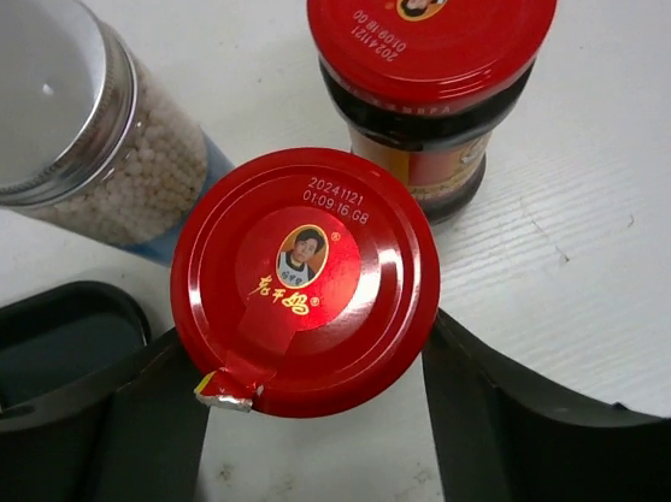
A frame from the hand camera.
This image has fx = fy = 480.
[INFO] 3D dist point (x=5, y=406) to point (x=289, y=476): 6.4 inches
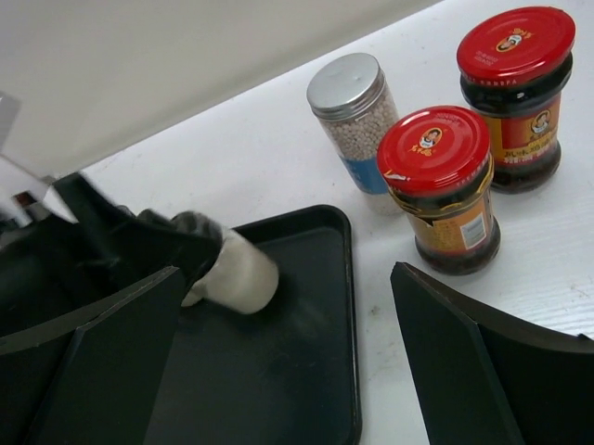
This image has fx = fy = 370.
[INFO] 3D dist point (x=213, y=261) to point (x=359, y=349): 5.7 inches
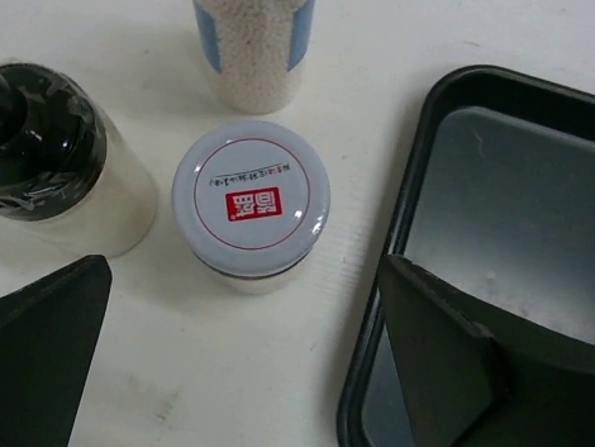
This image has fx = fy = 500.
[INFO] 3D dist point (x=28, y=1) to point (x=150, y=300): 8.4 inches
